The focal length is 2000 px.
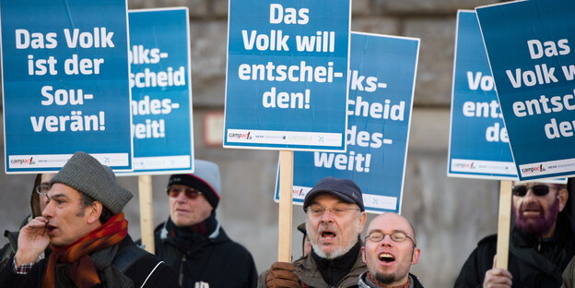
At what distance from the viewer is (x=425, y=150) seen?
15453mm

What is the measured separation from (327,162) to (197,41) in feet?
18.5

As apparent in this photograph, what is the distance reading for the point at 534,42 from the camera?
9.47 metres

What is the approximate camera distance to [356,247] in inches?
339

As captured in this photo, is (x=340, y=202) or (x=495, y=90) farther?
(x=495, y=90)

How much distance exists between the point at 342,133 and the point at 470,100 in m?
1.82

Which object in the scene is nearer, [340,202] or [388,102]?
[340,202]

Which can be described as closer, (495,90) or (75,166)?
(75,166)

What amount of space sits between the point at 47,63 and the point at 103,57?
28 cm

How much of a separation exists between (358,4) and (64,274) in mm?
7585

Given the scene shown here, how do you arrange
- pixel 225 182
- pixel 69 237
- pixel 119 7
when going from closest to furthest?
pixel 69 237, pixel 119 7, pixel 225 182

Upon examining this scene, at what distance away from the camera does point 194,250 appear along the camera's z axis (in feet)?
36.6

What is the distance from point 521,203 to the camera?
11.0m

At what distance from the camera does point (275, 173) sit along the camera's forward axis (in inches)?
623

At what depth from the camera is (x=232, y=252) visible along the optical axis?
11.2 metres

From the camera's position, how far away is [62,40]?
9.89m

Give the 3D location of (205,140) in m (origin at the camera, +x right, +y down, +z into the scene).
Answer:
(-0.66, -0.03, 15.95)

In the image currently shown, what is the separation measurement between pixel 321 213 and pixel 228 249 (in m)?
2.79

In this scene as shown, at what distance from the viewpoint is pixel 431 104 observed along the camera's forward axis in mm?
15391

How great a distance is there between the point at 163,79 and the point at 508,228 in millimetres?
2070

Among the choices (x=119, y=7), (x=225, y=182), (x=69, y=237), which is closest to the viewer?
(x=69, y=237)

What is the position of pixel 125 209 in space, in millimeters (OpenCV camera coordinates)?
(-1300, 522, 16078)

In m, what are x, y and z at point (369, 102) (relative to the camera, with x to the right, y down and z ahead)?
(0.43, -0.21, 10.43)
